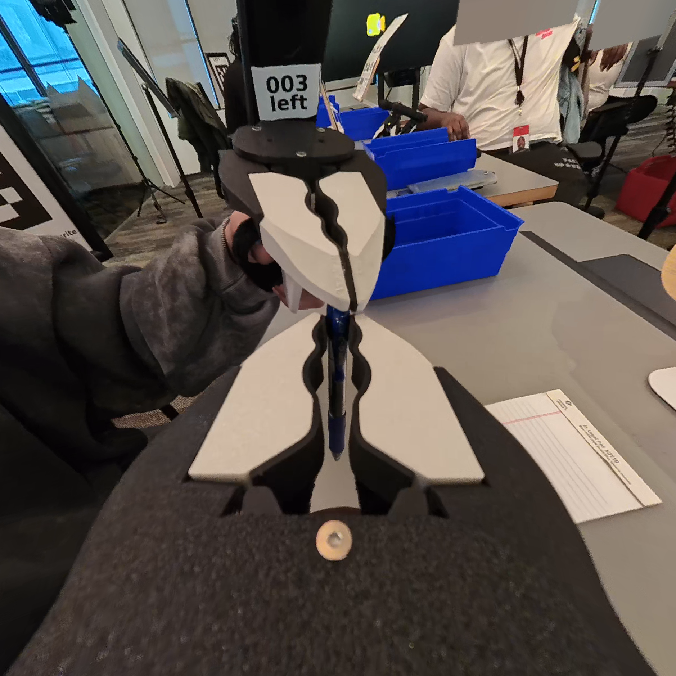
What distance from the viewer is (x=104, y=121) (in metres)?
3.575

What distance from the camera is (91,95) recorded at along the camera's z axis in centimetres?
345.6

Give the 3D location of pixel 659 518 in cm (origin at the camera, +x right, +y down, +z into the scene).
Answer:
(28.0, 15.8, 25.1)

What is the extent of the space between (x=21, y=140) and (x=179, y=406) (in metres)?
1.072

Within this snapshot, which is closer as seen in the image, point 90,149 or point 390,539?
point 390,539

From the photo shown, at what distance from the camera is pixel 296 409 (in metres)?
0.078

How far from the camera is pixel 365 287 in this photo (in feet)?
0.396

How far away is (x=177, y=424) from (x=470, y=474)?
7.1 cm

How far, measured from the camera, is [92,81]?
344.4cm

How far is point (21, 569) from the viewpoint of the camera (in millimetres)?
232

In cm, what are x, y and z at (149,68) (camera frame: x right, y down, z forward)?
(-240.3, -341.9, 371.7)

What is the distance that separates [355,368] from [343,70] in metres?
4.068

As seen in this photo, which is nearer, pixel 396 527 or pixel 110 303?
pixel 396 527

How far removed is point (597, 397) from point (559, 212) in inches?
21.99

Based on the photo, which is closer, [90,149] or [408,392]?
[408,392]

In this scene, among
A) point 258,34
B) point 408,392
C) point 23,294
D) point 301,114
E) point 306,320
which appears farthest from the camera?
point 23,294

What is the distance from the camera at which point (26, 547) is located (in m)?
0.242

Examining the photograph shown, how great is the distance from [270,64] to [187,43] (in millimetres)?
5302

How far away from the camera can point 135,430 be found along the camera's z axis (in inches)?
16.52

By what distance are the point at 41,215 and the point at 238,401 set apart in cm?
67.6

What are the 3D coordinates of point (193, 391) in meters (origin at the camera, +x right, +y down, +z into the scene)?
(-0.178, 0.067, 0.356)

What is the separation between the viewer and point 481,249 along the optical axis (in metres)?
0.485

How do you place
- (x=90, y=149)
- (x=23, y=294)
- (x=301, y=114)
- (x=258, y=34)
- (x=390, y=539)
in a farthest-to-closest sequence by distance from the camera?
(x=90, y=149), (x=23, y=294), (x=301, y=114), (x=258, y=34), (x=390, y=539)
